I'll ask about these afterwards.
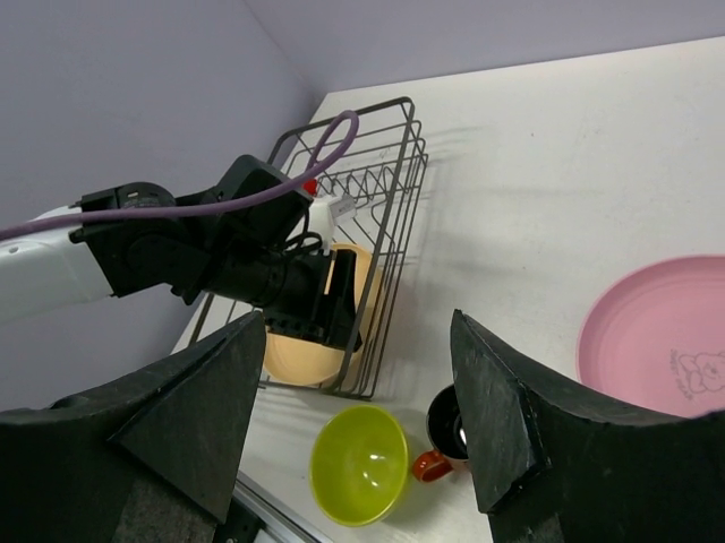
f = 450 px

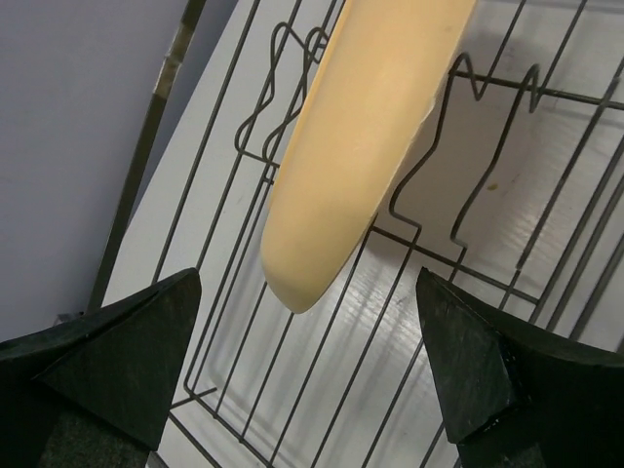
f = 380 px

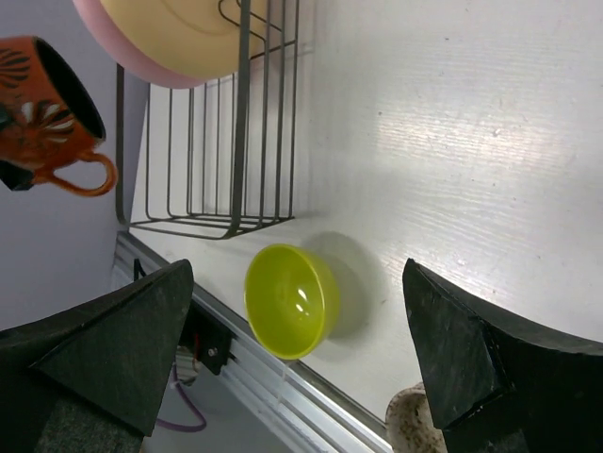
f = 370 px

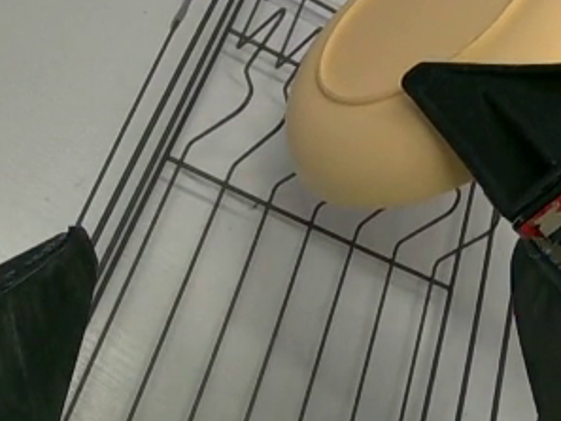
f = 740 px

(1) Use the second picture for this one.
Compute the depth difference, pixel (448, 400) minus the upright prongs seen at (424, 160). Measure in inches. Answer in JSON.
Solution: {"value_in": -5.7}
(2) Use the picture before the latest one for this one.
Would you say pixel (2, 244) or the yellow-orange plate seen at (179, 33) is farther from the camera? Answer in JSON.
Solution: {"value": "pixel (2, 244)"}
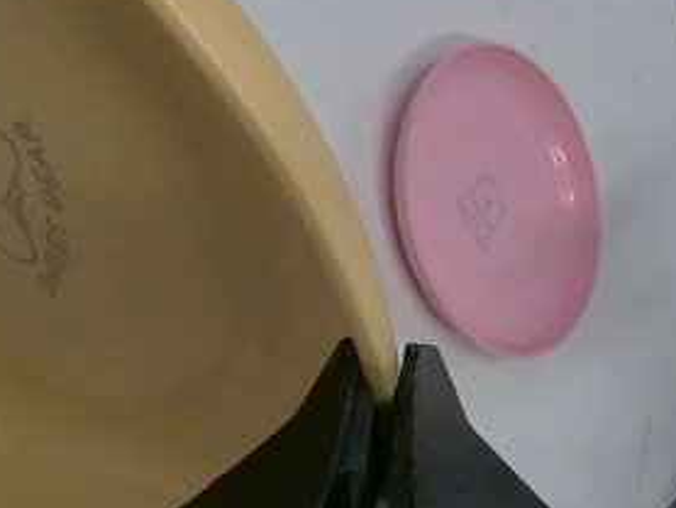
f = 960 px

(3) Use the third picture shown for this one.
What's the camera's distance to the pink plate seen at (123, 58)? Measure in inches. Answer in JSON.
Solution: {"value_in": 14.7}
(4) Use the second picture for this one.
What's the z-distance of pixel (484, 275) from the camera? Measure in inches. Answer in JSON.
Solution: {"value_in": 9.2}
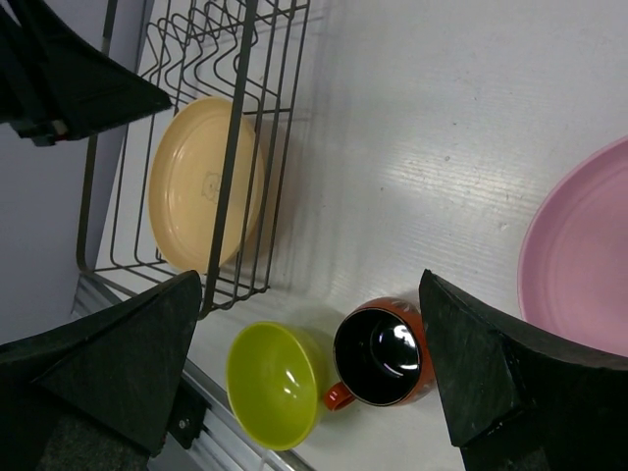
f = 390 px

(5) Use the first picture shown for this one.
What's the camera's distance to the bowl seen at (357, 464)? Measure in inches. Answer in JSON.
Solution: {"value_in": 18.3}
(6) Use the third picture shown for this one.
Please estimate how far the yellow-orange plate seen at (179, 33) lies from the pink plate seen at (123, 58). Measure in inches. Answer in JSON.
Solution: {"value_in": 2.6}
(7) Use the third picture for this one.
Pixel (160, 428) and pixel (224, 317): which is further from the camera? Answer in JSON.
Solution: {"value": "pixel (160, 428)"}
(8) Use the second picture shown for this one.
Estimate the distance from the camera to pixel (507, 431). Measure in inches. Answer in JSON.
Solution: {"value_in": 3.0}
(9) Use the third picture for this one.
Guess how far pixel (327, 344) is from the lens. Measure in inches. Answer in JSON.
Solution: {"value_in": 15.6}
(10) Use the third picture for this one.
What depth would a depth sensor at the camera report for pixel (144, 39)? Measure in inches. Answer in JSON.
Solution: {"value_in": 13.6}
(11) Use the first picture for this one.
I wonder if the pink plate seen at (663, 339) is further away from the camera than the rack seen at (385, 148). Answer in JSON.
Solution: {"value": false}
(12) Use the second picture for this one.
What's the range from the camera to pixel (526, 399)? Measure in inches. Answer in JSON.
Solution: {"value_in": 2.7}
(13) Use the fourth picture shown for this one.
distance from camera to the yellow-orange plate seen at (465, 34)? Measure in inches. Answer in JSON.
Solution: {"value_in": 12.1}
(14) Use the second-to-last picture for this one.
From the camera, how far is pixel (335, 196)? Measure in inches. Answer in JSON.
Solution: {"value_in": 4.6}
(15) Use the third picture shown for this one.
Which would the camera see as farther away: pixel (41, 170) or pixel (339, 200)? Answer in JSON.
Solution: {"value": "pixel (339, 200)"}
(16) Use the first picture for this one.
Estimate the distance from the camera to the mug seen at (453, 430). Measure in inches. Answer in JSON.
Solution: {"value_in": 17.0}
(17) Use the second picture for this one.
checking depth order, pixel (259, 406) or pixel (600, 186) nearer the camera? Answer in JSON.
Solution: {"value": "pixel (600, 186)"}
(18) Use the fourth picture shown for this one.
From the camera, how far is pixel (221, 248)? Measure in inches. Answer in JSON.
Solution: {"value_in": 18.5}
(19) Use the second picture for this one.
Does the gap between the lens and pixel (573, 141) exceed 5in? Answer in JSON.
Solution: {"value": true}
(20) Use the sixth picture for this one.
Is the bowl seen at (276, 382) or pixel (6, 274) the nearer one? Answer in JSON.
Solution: {"value": "bowl seen at (276, 382)"}
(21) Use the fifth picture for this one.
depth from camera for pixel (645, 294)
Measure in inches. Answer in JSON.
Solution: {"value_in": 29.3}
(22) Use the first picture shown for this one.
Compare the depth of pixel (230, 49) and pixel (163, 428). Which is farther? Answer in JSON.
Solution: {"value": "pixel (230, 49)"}
